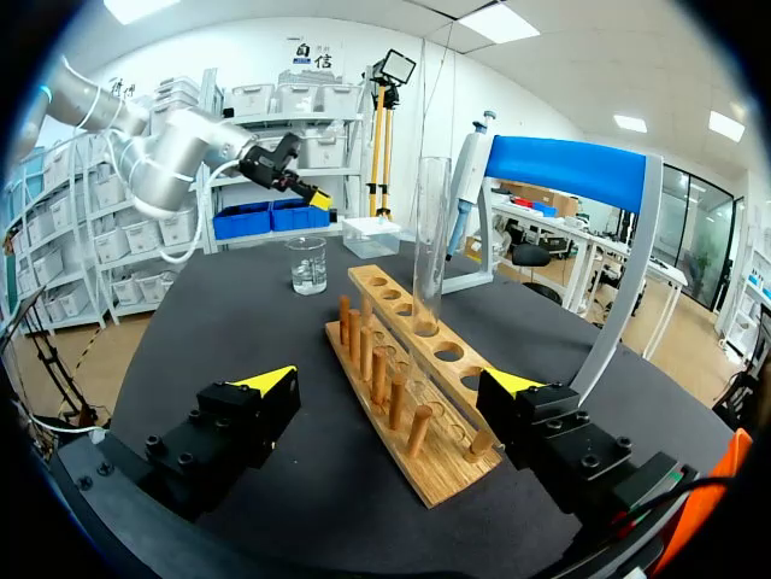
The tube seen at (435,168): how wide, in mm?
19 millimetres
